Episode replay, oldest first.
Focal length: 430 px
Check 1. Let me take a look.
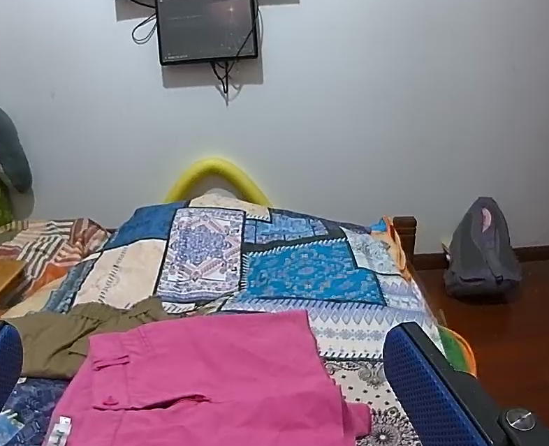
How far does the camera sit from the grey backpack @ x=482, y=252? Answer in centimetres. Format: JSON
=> {"answer_cm": 162.3}
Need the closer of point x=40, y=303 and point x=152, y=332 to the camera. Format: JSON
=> {"answer": "point x=152, y=332"}
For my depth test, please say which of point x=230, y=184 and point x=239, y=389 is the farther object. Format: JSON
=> {"answer": "point x=230, y=184"}
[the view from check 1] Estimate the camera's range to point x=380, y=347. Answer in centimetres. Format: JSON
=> {"answer_cm": 60.5}
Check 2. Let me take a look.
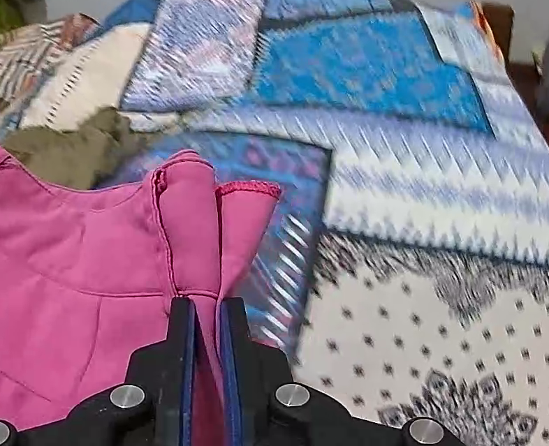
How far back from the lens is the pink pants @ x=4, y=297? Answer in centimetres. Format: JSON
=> {"answer_cm": 16.1}
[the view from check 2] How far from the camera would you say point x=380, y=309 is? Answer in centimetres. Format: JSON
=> {"answer_cm": 27.0}
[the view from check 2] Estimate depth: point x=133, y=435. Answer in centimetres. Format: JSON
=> {"answer_cm": 7.0}
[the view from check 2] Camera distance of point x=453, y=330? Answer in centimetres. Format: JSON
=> {"answer_cm": 25.8}
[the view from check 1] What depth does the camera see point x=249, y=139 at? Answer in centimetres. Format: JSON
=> {"answer_cm": 177.6}
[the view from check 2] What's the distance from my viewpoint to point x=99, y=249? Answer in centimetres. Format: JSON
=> {"answer_cm": 17.2}
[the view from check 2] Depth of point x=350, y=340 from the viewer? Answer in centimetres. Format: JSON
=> {"answer_cm": 25.6}
